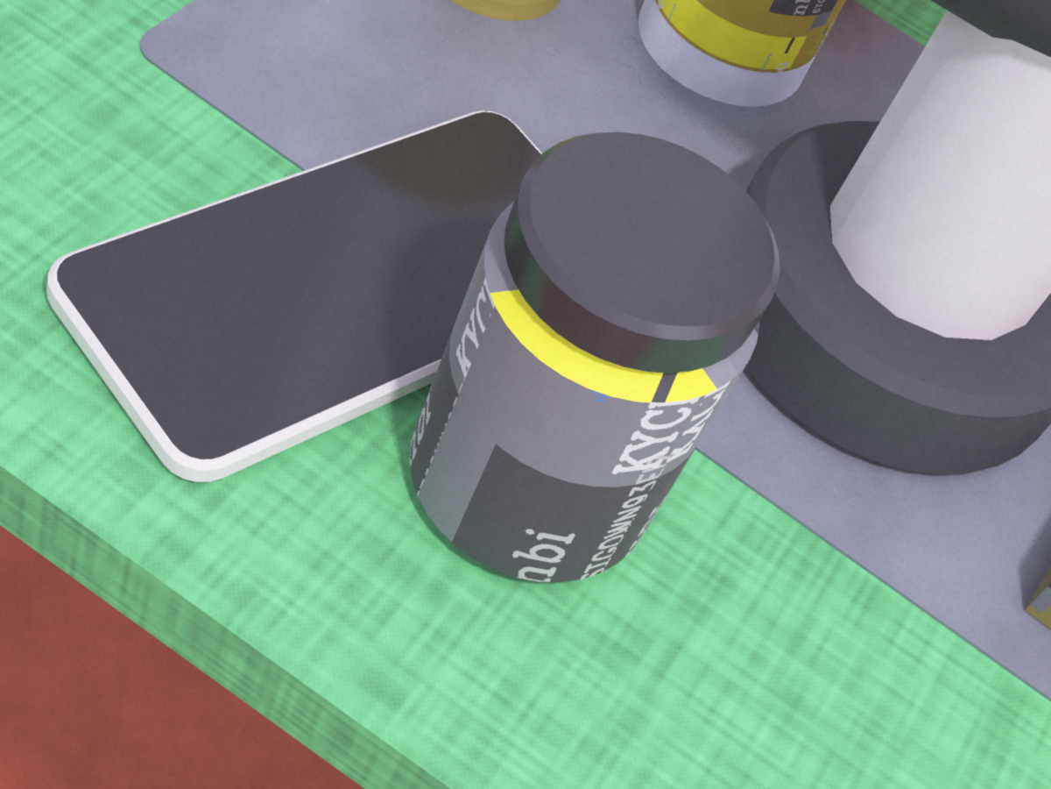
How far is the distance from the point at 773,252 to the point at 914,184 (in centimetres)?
8.6

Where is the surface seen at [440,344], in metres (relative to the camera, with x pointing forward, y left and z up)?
(0.444, 0.022, 0.013)

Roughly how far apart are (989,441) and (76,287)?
0.243m

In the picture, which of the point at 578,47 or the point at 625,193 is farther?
the point at 578,47

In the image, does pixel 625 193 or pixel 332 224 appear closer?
pixel 625 193

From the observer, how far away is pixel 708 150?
0.533 meters

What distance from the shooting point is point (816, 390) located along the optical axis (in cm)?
45.9

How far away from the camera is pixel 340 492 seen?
419mm

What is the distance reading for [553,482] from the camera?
0.381 m

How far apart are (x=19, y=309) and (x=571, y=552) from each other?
151 millimetres

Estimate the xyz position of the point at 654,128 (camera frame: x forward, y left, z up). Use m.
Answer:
(0.532, -0.040, 0.083)

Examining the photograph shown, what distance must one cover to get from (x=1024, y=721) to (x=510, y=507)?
0.149m

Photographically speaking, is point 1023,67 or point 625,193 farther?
point 1023,67

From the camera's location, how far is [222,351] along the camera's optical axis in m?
0.424

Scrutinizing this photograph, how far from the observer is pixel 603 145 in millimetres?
371

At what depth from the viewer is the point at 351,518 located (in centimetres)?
41.6

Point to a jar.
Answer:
[590, 354]

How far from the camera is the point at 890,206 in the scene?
445 millimetres
